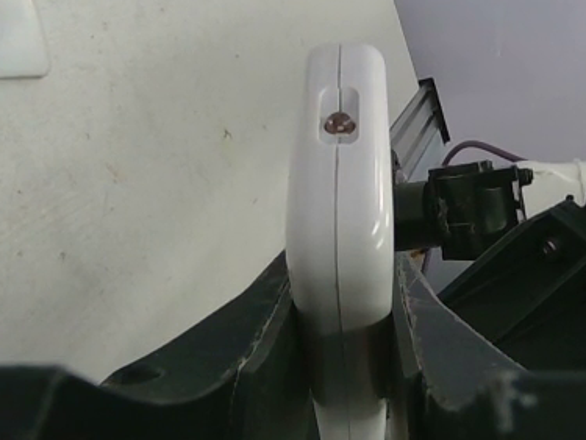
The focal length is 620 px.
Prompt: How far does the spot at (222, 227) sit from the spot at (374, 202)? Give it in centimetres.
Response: approx 30.3 cm

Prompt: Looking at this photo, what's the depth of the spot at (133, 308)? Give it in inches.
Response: I'd say 12.7 in.

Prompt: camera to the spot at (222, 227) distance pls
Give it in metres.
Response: About 0.391 m from the camera.

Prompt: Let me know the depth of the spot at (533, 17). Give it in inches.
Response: It's roughly 27.2 in from the lens.

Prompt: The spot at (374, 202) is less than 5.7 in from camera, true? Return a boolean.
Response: True

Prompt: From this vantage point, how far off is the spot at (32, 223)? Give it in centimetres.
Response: Close to 27.9 cm.

